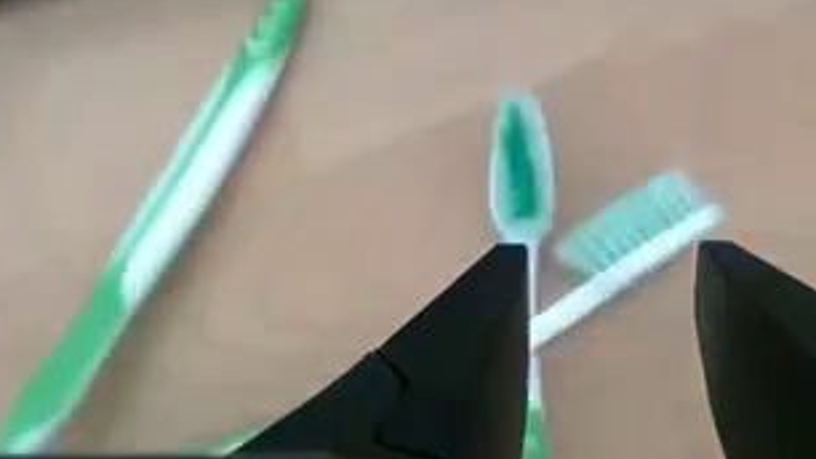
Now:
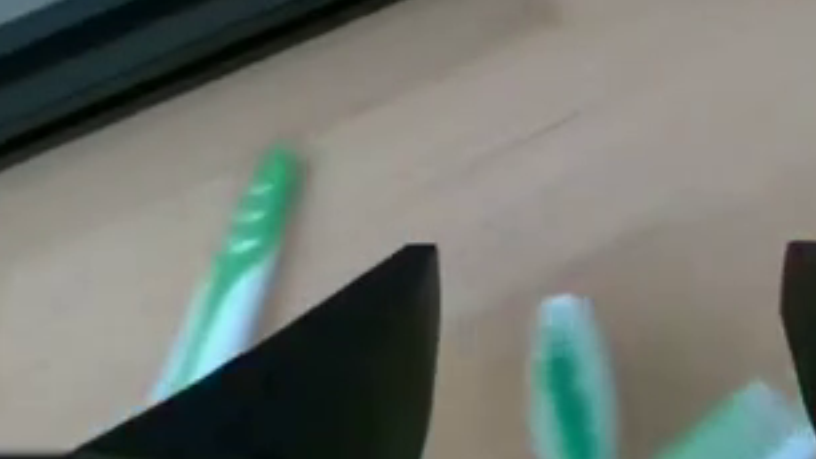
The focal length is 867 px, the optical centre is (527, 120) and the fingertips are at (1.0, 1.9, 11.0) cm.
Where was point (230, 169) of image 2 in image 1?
out of view
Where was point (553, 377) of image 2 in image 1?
[509, 141]
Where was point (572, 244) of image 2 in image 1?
[530, 63]
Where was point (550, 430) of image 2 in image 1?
[503, 182]
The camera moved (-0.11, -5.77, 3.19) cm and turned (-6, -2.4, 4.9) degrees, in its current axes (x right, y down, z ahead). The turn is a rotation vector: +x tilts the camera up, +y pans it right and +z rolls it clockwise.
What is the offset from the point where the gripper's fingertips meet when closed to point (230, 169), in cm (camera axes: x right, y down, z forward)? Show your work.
Match in image 1: out of view, so can't triangulate
Depth ≈ 18.0 cm
Right of the camera = (x - centre x) * depth / focal length = (230 - 527) * 18.0 / 867 = -6.2 cm
Down from the camera = (y - centre y) * depth / focal length = (169 - 120) * 18.0 / 867 = 1.0 cm
Offset = (right, down, depth) - fingertips = (-6.2, 1.0, 18.0) - (1.0, 1.9, 11.0) = (-7.2, -0.9, 7.0) cm
Between the fingers? no
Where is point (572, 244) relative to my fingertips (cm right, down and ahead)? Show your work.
Match in image 1: (530, 63)
Lens distortion: small
Corrected for the turn = (530, 63) rotated by (6, 2.4, -4.9) degrees = (558, -31)
Parallax in y = -31 - 244 = -275 px
Pixels from centre = -31 - 120 = -151 px
Depth = (focal length * move down - pixels from centre * move ahead) / parallax = (867 * (-5.77) - (-151) * 3.19) / (-275) = (-5002.59 - (-481.69)) / (-275) = -4520.9 / (-275) = 16.4 cm
Right of the camera = (x - centre x) * depth / focal length = (572 - 527) * 16.4 / 867 = 0.9 cm
Down from the camera = (y - centre y) * depth / focal length = (244 - 120) * 16.4 / 867 = 2.3 cm
Offset = (right, down, depth) - fingertips = (0.9, 2.3, 16.4) - (1.0, 1.9, 11.0) = (-0.1, 0.4, 5.4) cm
Between the fingers? no
